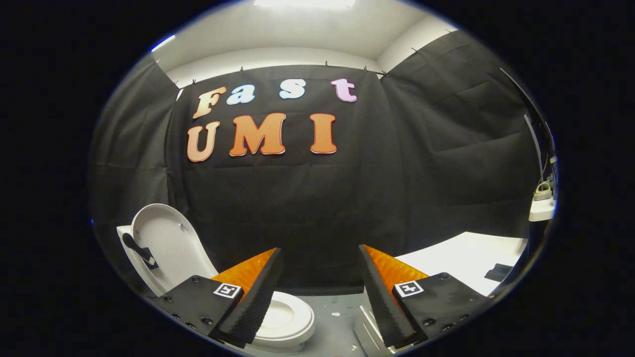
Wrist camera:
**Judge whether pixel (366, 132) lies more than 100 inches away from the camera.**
no

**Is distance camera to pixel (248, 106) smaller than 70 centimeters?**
no

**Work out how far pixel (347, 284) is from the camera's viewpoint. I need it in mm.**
1072 millimeters

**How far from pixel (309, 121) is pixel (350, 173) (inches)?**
21.3 inches

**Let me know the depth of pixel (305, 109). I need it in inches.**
44.1 inches

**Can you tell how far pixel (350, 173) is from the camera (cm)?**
112.4 centimeters

